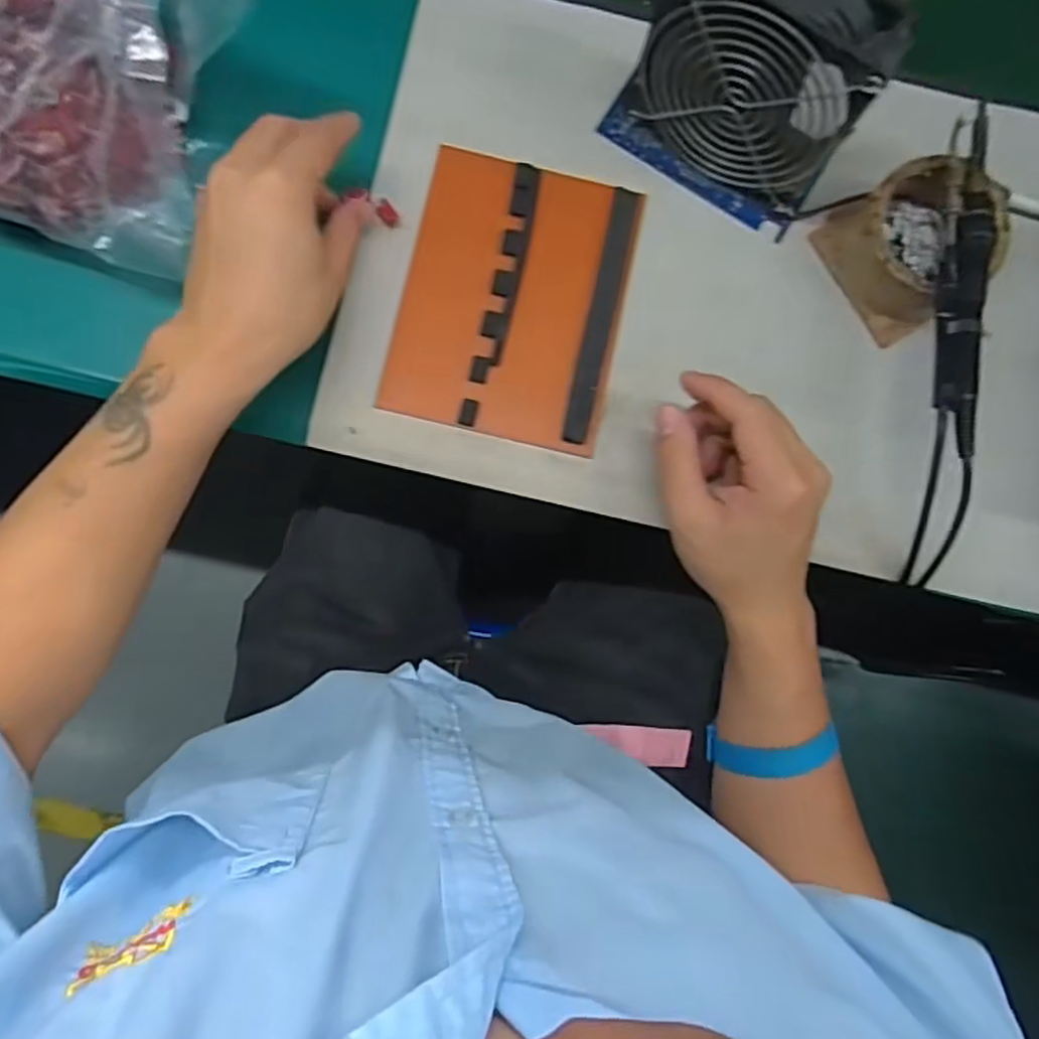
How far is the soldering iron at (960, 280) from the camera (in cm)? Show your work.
Edges: (983, 101), (951, 413)
Actual size across the view ≈ 17.5 cm
Size in the image = √((983 - 951)² + (413 - 101)²) = 314 px
Focal length ≈ 710 px
Depth = focal length · actual size / size in the image = 710 · 17.5 / 314 = 39.6 cm
